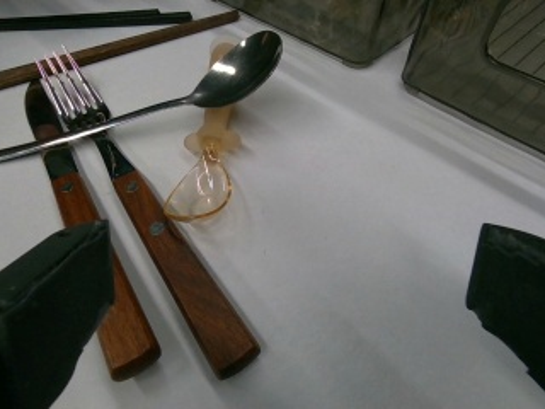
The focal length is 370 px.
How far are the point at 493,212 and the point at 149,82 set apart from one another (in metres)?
0.19

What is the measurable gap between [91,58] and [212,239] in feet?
0.53

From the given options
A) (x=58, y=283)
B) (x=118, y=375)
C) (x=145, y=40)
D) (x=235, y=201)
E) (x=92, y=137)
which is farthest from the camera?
(x=145, y=40)

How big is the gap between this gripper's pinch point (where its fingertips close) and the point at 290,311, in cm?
3.7

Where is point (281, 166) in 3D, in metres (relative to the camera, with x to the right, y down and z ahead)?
(0.004, -0.018, 0.173)

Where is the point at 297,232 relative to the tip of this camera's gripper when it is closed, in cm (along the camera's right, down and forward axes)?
(0.7, 0.5, 3.9)

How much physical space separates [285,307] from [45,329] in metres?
0.09

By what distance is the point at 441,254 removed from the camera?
5.67 inches

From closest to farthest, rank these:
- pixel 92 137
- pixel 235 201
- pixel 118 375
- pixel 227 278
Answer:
1. pixel 118 375
2. pixel 227 278
3. pixel 235 201
4. pixel 92 137

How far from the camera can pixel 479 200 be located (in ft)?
0.52

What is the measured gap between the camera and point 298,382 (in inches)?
4.64

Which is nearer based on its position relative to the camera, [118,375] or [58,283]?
[58,283]

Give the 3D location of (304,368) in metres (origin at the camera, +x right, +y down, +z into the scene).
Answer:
(0.010, 0.053, 0.120)

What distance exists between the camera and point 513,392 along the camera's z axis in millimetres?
116

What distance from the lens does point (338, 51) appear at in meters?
0.22

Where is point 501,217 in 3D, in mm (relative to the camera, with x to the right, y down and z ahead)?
(92, 5, 154)

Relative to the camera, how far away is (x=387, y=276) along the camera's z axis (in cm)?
13.9

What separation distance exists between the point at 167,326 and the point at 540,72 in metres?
0.23

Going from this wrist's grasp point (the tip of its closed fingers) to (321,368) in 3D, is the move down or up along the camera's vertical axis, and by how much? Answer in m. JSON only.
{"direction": "down", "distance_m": 0.047}

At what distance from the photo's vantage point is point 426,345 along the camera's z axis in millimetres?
124

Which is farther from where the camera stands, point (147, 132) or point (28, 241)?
point (147, 132)

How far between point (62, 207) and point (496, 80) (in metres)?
0.20

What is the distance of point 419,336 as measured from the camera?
0.13 metres

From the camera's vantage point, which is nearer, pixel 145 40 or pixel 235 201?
pixel 235 201

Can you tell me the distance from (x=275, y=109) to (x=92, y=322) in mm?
149

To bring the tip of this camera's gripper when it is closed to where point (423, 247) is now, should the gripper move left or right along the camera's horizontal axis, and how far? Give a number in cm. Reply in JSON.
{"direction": "right", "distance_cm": 5.6}

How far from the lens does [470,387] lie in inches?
4.59
